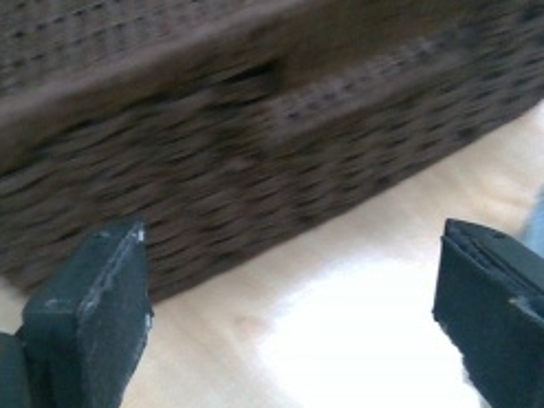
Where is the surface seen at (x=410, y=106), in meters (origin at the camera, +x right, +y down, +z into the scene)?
(0.051, -0.036, 0.180)

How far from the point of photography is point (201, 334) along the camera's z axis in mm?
194

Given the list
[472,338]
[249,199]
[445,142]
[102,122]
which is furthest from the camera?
[445,142]

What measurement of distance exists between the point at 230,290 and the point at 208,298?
0.033 ft

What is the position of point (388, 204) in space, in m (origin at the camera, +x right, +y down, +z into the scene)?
(0.054, 0.000, 0.225)

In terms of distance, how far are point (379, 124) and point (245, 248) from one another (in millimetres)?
72

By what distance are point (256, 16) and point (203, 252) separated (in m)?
0.096

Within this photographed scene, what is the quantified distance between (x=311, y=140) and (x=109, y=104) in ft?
0.239

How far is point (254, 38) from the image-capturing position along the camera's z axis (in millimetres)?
118

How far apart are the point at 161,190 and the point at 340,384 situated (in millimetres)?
104

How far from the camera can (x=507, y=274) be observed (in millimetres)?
81

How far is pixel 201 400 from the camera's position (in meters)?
0.181

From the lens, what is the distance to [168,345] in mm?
192

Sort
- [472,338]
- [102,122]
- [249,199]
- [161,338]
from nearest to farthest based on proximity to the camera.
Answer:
[472,338]
[102,122]
[249,199]
[161,338]

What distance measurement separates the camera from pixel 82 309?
0.212 ft

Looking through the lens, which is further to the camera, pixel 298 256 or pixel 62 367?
pixel 298 256

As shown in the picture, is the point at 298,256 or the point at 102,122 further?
the point at 298,256

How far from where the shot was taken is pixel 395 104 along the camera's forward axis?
173 millimetres

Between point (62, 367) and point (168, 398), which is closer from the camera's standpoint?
point (62, 367)

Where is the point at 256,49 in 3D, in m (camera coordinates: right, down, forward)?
(-0.004, -0.038, 0.120)

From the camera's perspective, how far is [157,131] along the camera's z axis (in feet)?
0.407

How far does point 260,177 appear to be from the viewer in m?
0.164
